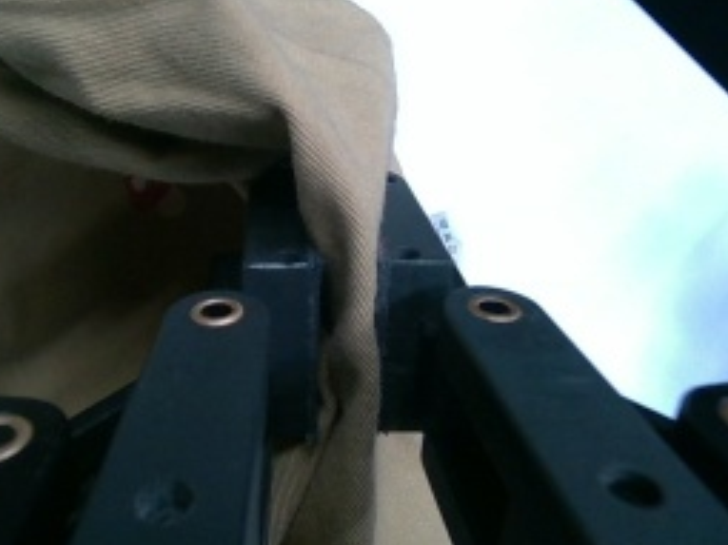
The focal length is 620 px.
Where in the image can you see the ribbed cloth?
(9, 172)

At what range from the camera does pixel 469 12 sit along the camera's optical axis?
1.106ft

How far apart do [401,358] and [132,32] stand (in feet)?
0.207

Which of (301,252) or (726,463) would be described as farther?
(301,252)

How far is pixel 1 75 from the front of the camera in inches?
3.75

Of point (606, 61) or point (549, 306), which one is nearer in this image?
point (549, 306)

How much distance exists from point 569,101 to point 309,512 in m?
0.306

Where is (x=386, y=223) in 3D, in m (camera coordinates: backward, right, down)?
(-0.101, 0.003, -0.008)

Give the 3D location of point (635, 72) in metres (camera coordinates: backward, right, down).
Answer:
(-0.376, 0.155, -0.116)

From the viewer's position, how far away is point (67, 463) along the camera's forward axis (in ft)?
0.197

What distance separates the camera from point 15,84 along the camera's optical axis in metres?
0.096

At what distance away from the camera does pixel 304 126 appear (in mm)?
91

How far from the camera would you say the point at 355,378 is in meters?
0.088

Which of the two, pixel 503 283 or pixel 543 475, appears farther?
pixel 503 283

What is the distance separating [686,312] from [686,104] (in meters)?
0.137

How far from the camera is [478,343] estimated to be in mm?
75

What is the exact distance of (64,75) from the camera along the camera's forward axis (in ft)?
0.291

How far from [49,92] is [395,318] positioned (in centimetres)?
6.4
